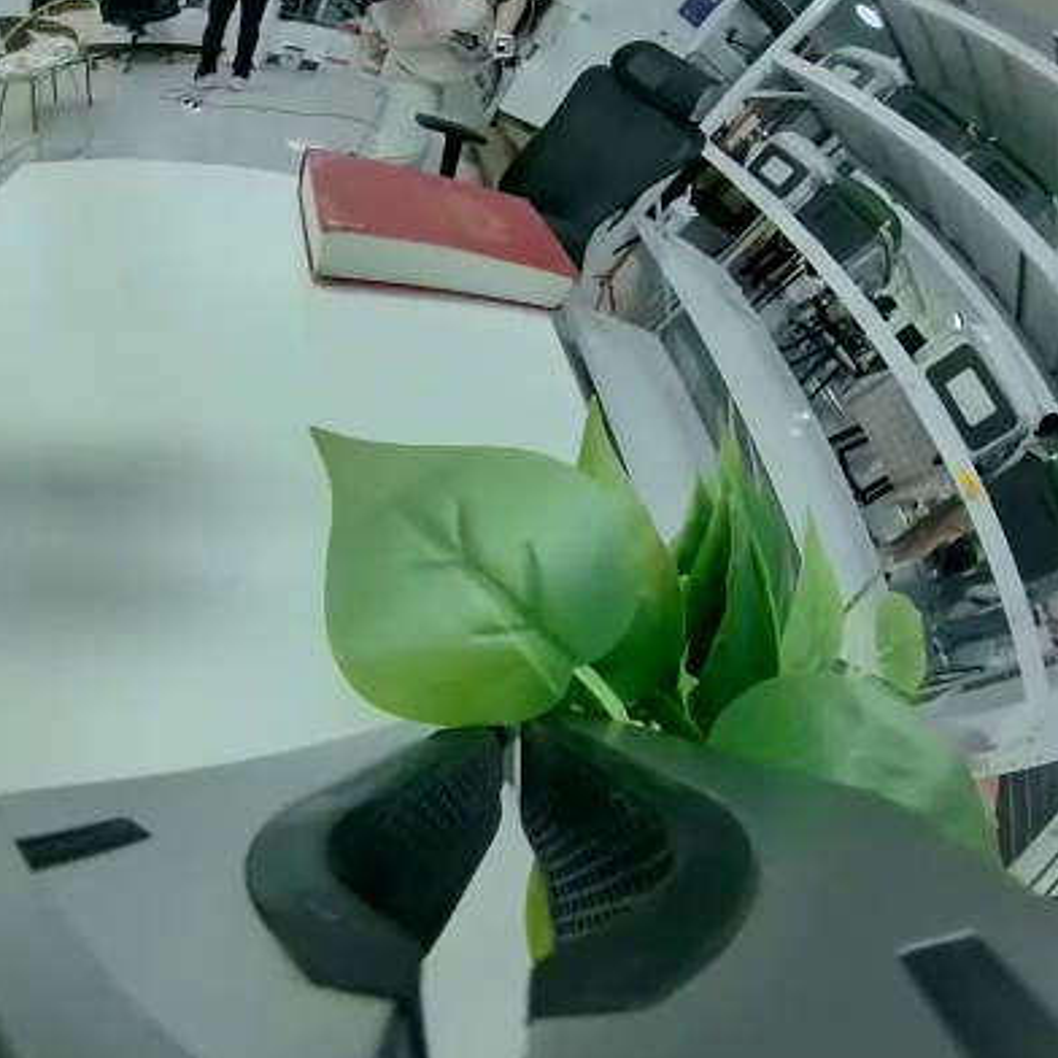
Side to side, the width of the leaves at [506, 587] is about 0.07 m.
